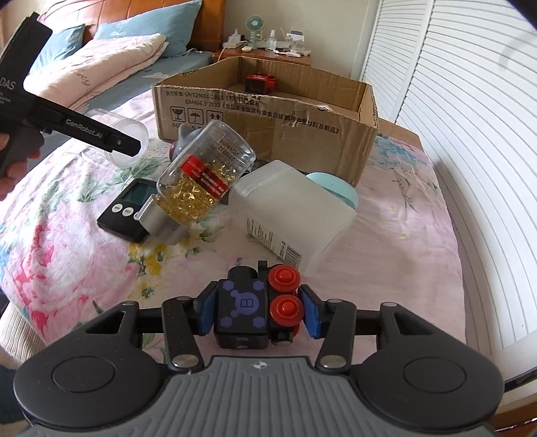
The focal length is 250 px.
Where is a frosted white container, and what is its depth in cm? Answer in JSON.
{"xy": [292, 208], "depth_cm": 17.3}
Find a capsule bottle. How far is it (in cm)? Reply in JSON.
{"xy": [198, 182], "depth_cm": 16.2}
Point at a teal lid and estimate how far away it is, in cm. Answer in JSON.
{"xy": [336, 185], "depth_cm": 22.8}
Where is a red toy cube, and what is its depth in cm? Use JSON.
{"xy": [260, 82], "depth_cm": 37.6}
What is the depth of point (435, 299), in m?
0.17
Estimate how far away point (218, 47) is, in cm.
106.7
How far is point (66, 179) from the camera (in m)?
0.23
